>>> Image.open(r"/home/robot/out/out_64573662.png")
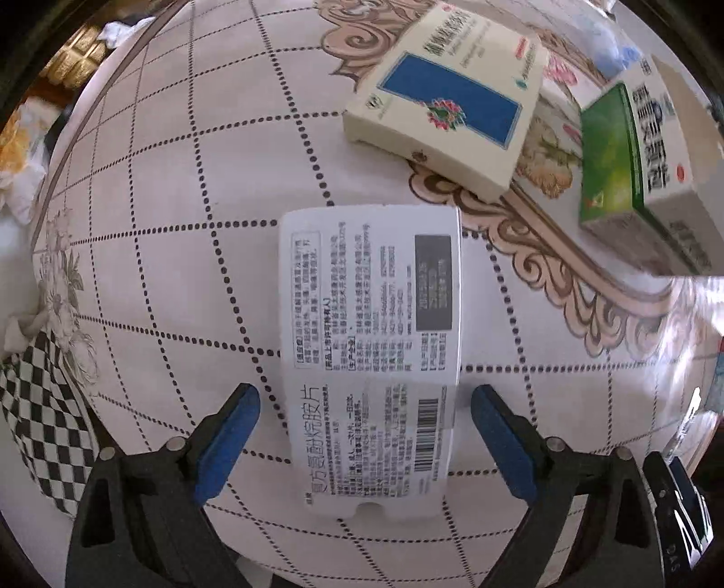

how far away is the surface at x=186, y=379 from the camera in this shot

120 millimeters.

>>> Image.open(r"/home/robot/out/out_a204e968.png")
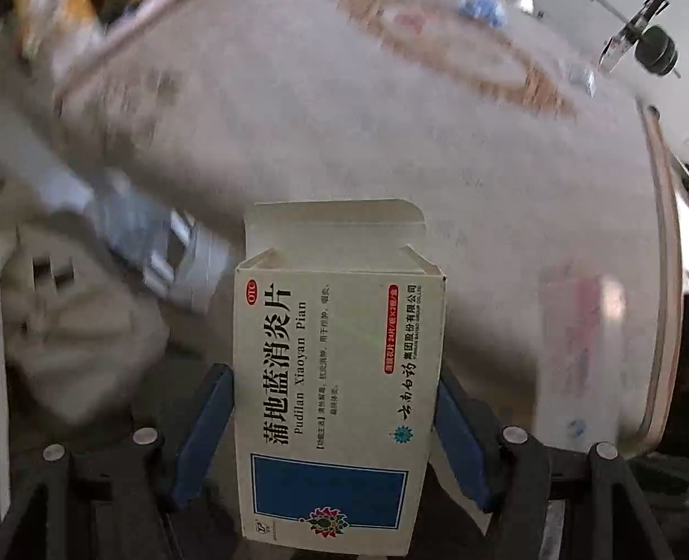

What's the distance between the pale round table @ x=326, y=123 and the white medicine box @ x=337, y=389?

250 millimeters.

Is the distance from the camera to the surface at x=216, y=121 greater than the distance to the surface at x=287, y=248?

Yes.

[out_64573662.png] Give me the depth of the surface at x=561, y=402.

107 millimeters.

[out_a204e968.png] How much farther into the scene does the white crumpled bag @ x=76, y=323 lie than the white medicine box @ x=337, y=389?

304 millimeters.

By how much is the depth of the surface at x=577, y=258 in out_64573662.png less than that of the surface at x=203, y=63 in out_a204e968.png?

187 millimeters.

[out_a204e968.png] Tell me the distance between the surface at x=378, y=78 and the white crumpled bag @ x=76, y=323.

538 millimeters.

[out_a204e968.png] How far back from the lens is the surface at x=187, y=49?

296 millimeters.

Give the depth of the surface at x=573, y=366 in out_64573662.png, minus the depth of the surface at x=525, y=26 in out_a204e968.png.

-319 millimeters.

